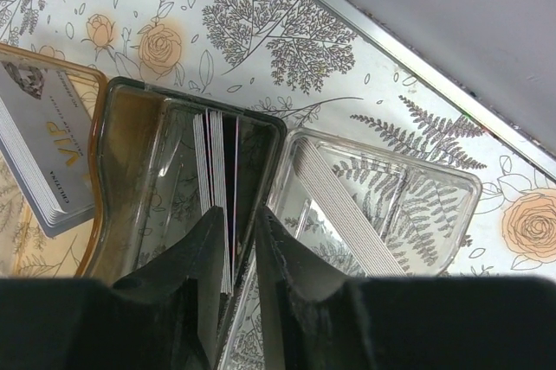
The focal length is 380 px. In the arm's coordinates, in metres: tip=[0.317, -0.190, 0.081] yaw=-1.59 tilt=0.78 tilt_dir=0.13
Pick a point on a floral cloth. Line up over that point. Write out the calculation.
Floral cloth: pixel (195, 25)
Where the gripper would land: (246, 203)
Error right in the image: about -0.037 m
Error up in the image: about 0.094 m
Image right, in the arm's axes = (cos(yaw), sin(yaw)) = (cos(-1.59), sin(-1.59)) = (-0.019, -1.000)
Image up, in the arm's axes = (-sin(yaw), cos(yaw)) = (1.000, -0.019)
Move = error right * image right + error up * image up = -0.037 * (-0.019, -1.000) + 0.094 * (1.000, -0.019) = (0.095, 0.035) m
Target = tip + move = (0.317, -0.190) + (0.095, 0.035) = (0.412, -0.155) m
Length of the move = sqrt(0.095^2 + 0.035^2) = 0.101 m
Lined up before the move (within 0.02 m)? 0.101 >= 0.02, so no
